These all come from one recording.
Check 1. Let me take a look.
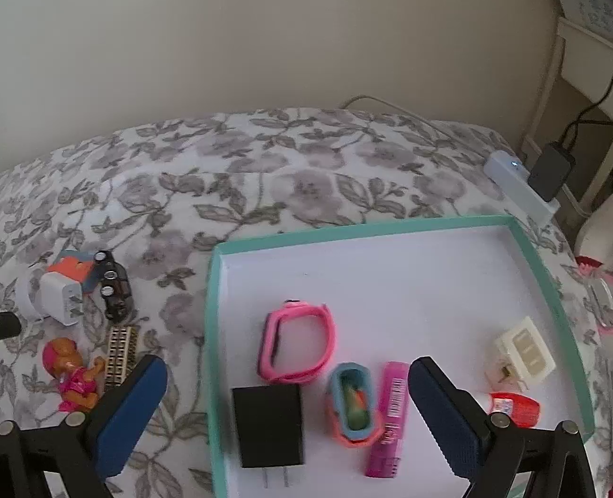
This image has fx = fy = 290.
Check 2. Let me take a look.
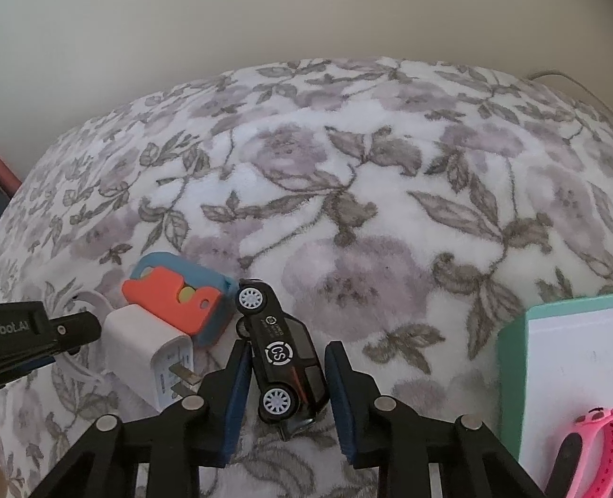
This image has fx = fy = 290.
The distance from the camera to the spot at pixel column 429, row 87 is nine inches.
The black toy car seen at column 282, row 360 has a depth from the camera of four inches.
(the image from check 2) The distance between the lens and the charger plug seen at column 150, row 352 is four inches.
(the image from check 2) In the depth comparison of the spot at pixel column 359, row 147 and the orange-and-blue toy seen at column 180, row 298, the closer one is the orange-and-blue toy seen at column 180, row 298.
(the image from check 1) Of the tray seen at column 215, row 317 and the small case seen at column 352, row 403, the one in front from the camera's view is the small case.
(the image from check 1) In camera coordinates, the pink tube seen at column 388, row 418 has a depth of six inches.
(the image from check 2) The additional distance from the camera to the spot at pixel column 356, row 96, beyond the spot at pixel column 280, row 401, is six inches.
